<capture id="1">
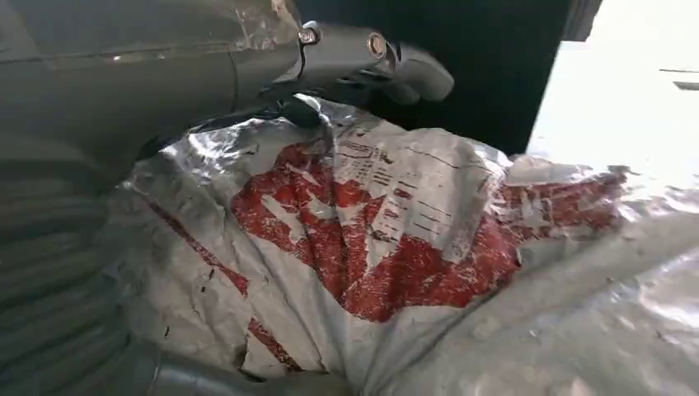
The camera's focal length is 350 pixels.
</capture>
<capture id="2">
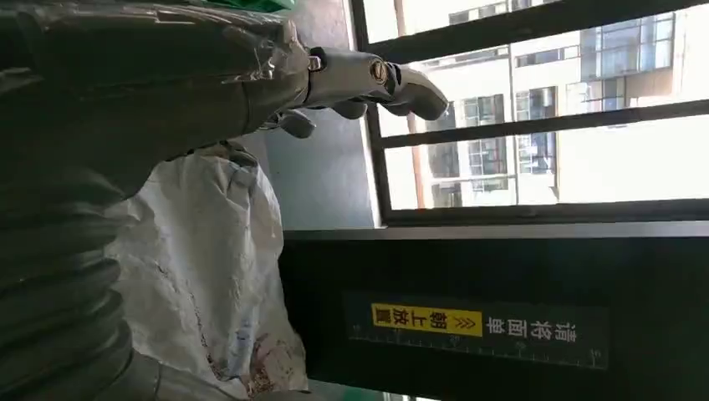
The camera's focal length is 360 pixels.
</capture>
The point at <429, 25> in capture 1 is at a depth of 165 mm.
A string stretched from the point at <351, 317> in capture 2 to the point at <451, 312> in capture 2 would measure 88 mm.
